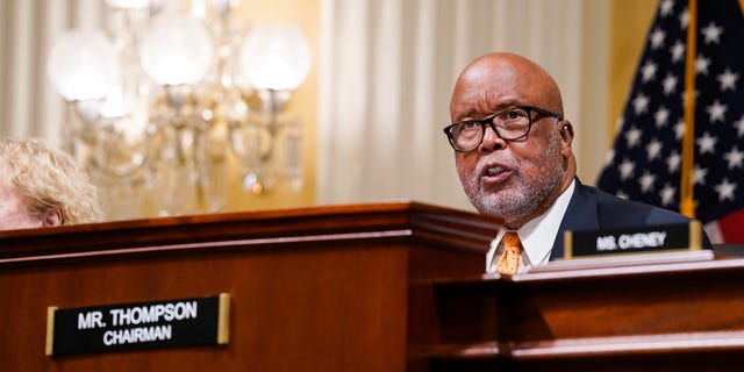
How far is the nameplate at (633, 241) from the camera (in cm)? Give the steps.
Edge pixels: (563, 244), (702, 234)
Real span ≈ 21.4 cm
Apparent span = √((702 - 563)² + (244 - 234)²) = 139 px
Focal length ≈ 3410 px
Distance = focal length · real span / apparent span = 3410 · 21.4 / 139 = 525.0 cm
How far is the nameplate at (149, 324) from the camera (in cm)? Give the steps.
Edge pixels: (46, 332), (229, 318)
Real span ≈ 30.3 cm
Apparent span = √((229 - 46)² + (332 - 318)²) = 184 px
Distance = focal length · real span / apparent span = 3410 · 30.3 / 184 = 561.5 cm
